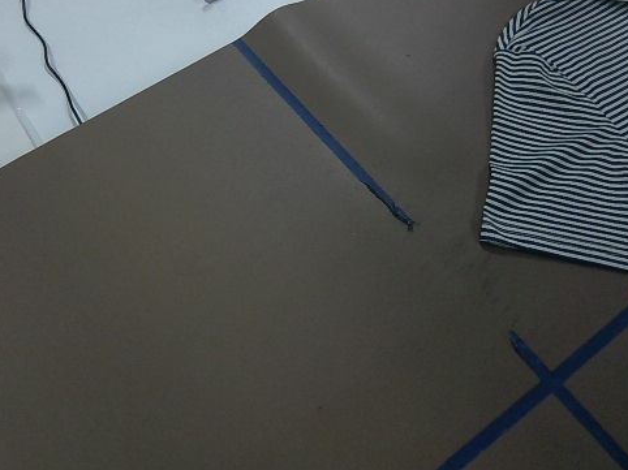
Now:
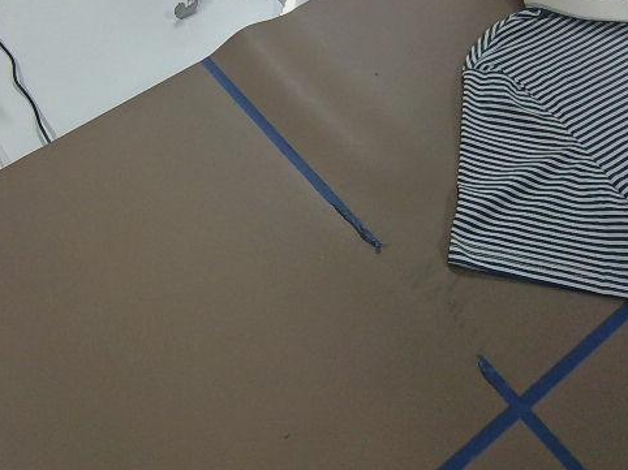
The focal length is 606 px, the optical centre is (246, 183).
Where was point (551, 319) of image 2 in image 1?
[584, 297]
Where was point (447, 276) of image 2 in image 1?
[479, 254]
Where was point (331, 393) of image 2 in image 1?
[363, 366]
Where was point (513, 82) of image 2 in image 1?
[546, 63]
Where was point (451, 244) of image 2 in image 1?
[483, 222]
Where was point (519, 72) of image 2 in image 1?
[552, 52]
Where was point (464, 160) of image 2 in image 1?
[496, 140]
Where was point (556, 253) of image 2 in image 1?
[588, 231]
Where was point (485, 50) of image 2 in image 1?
[517, 31]
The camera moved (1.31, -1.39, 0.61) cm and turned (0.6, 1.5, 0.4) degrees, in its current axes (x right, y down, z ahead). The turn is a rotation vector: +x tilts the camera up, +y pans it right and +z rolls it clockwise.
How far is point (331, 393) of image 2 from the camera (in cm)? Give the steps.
In image 1: (363, 366)
Lens distortion: small
With the camera's turn undone = (363, 366) rotated by (-0.6, -1.5, -0.4) degrees = (348, 371)
Shift in y = 371 - 393 = -22 px
Pixels from centre = 371 - 183 = 188 px
Depth = (focal length * move down - pixels from centre * move ahead) / shift = (606 * (-1.39) - 188 * 0.61) / (-22) = (-842.34 - 114.68) / (-22) = -957.02 / (-22) = 43.5 cm
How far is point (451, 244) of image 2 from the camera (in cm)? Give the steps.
In image 1: (483, 222)
Lens distortion: small
With the camera's turn undone = (483, 222) rotated by (-0.6, -1.5, -0.4) degrees = (465, 226)
Shift in y = 226 - 244 = -18 px
Pixels from centre = 226 - 183 = 43 px
Depth = (focal length * move down - pixels from centre * move ahead) / shift = (606 * (-1.39) - 43 * 0.61) / (-18) = (-842.34 - 26.23) / (-18) = -868.57 / (-18) = 48.3 cm
